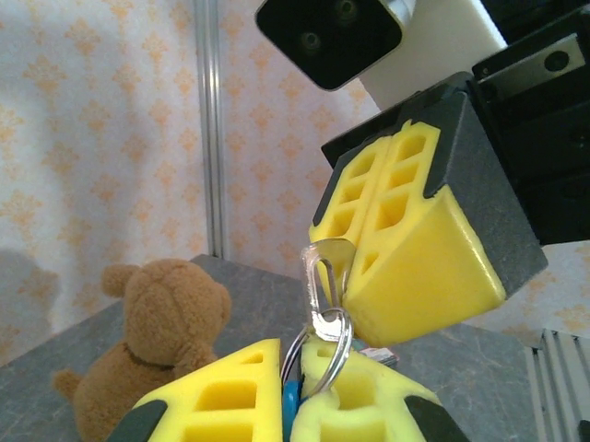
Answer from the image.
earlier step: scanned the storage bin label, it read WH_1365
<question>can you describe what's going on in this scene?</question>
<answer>two grippers with yellow fingers are close together, with a metal ring and clasp between them. a brown teddy bear sits on a grey surface to the left, facing away from the camera. behind it all are pale walls with an orange pattern.</answer>
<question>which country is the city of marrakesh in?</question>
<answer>morocco</answer>
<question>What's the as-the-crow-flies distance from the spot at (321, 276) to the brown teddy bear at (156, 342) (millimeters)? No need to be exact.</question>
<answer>317 mm.</answer>
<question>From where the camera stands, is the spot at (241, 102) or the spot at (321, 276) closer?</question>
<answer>The spot at (321, 276).</answer>
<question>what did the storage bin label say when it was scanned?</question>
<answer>WH_1365</answer>
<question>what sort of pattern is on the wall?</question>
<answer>repeating orange floral motifs</answer>
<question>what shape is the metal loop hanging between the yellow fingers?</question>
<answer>a round ring</answer>
